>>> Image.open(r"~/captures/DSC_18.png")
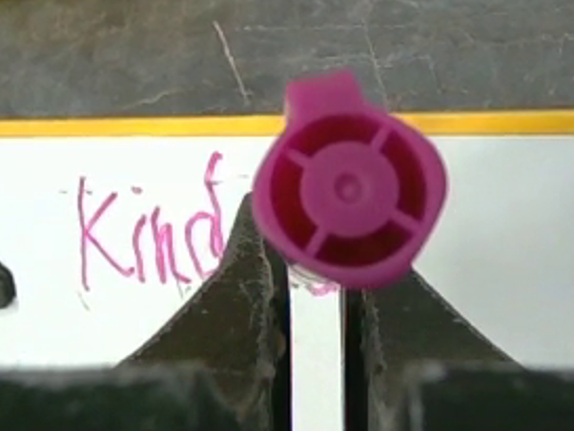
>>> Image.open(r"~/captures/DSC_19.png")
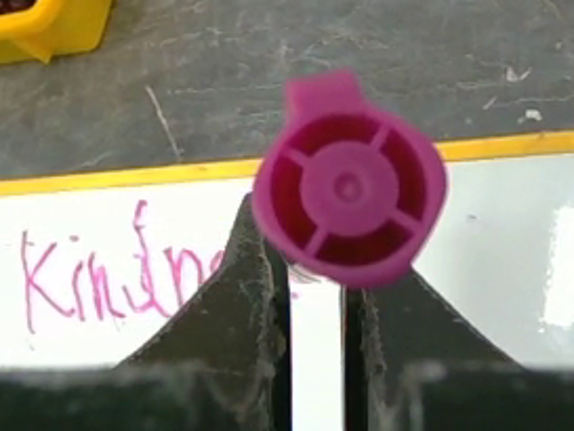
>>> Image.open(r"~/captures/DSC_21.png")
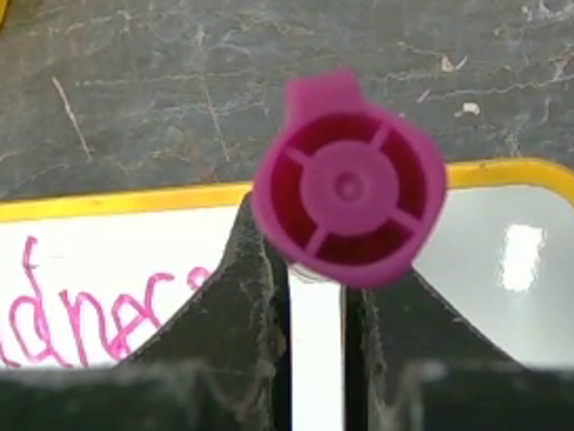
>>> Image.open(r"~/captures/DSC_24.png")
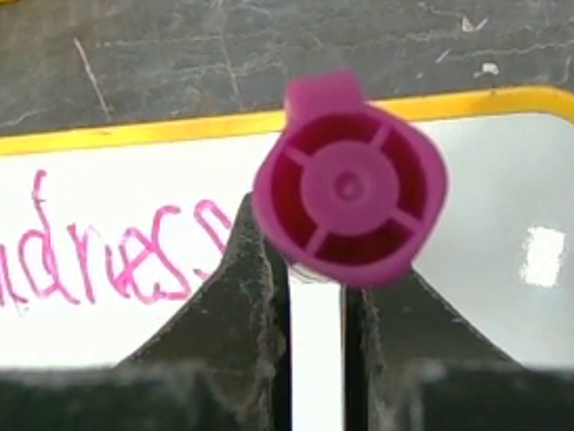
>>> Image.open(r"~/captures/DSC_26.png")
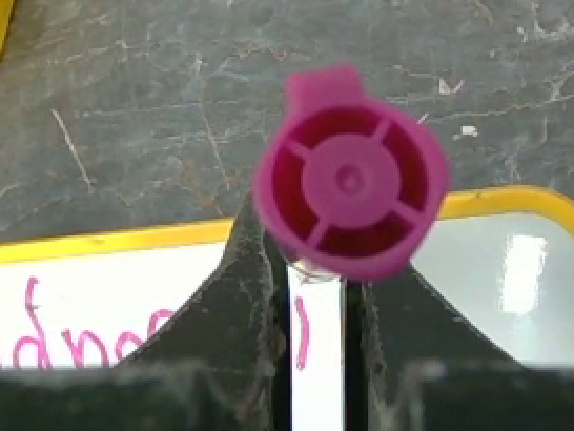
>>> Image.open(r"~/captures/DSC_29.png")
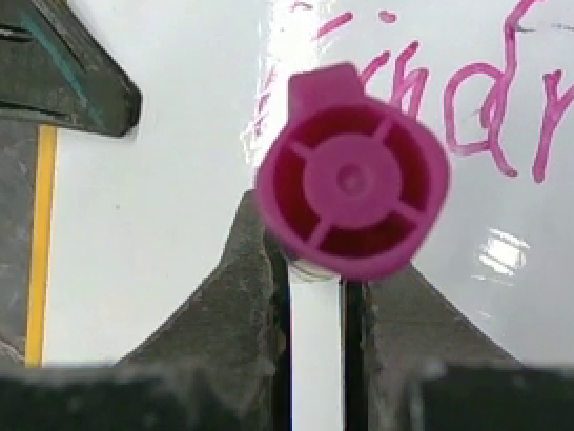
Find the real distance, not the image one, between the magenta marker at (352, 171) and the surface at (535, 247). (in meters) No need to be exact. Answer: ~0.12 m
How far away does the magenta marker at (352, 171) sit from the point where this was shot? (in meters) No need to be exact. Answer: ~0.08 m
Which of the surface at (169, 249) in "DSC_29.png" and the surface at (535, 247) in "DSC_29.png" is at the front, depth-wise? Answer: the surface at (535, 247) in "DSC_29.png"
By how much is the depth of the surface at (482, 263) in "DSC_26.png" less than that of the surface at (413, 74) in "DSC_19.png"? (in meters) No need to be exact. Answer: 0.22 m
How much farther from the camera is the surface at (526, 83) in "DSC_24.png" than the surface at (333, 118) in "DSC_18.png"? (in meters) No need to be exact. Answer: 0.26 m
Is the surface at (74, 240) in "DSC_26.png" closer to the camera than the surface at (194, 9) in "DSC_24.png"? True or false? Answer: true
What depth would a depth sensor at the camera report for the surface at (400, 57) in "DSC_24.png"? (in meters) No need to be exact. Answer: ~0.37 m
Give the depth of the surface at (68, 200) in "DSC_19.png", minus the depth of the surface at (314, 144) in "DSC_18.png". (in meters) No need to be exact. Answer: 0.23 m
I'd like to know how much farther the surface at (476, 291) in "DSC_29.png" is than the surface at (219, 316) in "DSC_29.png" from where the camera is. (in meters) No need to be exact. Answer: ~0.10 m
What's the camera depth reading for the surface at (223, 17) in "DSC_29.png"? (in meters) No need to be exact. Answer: ~0.21 m
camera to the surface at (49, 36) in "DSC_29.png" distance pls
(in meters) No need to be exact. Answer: ~0.22 m
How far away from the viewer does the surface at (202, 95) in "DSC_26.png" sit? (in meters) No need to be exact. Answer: ~0.43 m
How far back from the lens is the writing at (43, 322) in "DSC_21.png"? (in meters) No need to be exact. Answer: ~0.26 m
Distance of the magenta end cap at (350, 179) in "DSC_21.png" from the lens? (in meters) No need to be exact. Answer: ~0.08 m
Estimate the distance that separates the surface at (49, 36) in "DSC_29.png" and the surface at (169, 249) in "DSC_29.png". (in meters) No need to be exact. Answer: ~0.07 m
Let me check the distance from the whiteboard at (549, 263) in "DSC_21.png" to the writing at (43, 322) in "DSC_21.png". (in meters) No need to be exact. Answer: ~0.16 m
